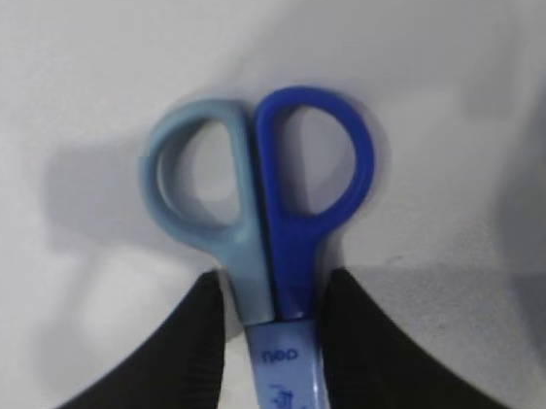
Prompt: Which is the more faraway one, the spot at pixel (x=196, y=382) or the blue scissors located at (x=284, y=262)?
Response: the blue scissors located at (x=284, y=262)

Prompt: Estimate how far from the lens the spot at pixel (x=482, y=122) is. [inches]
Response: 4.1 inches

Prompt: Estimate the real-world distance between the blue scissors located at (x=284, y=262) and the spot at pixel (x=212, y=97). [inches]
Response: 1.6 inches

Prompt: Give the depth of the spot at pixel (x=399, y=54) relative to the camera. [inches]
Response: 4.0 inches

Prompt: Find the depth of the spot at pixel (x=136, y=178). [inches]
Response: 4.4 inches

